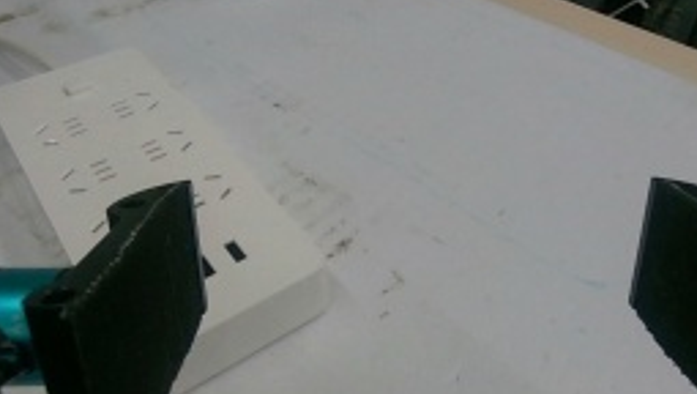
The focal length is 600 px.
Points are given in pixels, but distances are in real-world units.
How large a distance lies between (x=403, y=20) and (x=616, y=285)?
0.27 metres

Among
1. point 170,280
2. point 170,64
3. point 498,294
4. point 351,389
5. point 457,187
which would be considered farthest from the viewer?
point 170,64

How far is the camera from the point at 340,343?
24.7cm

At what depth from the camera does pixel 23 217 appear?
306mm

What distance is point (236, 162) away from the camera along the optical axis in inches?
11.32

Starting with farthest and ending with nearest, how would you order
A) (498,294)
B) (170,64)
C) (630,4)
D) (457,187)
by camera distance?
1. (630,4)
2. (170,64)
3. (457,187)
4. (498,294)

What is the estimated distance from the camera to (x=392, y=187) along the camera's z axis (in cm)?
31.8

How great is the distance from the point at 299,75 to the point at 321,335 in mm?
205

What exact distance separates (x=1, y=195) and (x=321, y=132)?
17.4 cm

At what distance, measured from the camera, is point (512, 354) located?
24.0 centimetres

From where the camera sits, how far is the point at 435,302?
0.26 m

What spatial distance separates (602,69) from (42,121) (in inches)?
13.46

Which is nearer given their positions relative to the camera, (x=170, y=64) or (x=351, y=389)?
(x=351, y=389)

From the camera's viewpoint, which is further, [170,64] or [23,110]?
[170,64]

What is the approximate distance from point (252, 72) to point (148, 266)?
32.8cm

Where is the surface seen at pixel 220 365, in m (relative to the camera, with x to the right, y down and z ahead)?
(-0.050, 0.067, 0.232)

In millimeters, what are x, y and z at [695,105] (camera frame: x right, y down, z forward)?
(217, -57, 368)

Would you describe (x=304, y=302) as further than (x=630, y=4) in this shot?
No

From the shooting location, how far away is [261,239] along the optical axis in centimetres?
25.1

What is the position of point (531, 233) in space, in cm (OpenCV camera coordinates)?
(9.1, 1.8, 29.1)

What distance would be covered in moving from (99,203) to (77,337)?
215 mm

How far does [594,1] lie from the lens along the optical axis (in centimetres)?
159.3

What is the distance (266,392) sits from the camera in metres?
0.23
